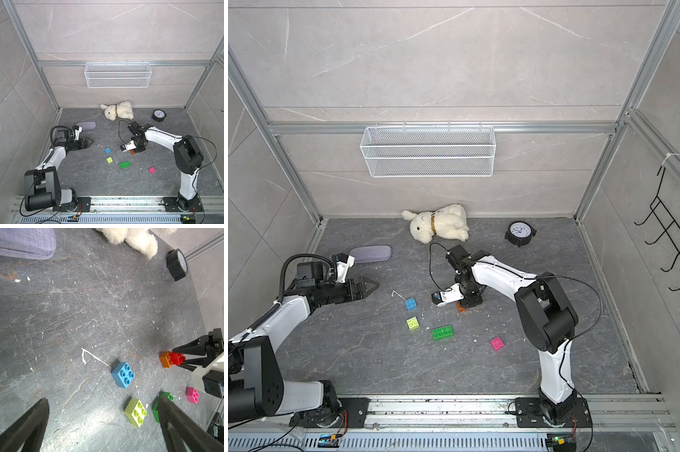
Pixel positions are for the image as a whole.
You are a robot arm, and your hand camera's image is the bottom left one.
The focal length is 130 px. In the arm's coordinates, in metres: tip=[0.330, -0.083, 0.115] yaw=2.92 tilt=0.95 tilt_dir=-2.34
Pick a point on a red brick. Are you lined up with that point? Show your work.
Red brick: pixel (176, 358)
Going straight down, the gripper lands at: (60, 393)
Gap right in the picture ~ 0.284 m
Gap up in the picture ~ 0.062 m
Picture right, in the arm's axes = (cos(yaw), sin(yaw)) = (cos(2.92), sin(2.92)) = (-0.976, 0.220)
Picture up, in the arm's axes = (-sin(yaw), cos(yaw)) = (-0.220, -0.976)
Move = gap right * picture right + gap up * picture up = 0.284 * (-0.976, 0.220) + 0.062 * (-0.220, -0.976) = (-0.291, 0.002) m
New position = tip + move = (0.330, -0.083) + (-0.291, 0.002) = (0.039, -0.081) m
Length of the move = sqrt((-0.291)**2 + 0.002**2) = 0.291 m
Lined up (within 0.02 m)? 0.291 >= 0.02, so no
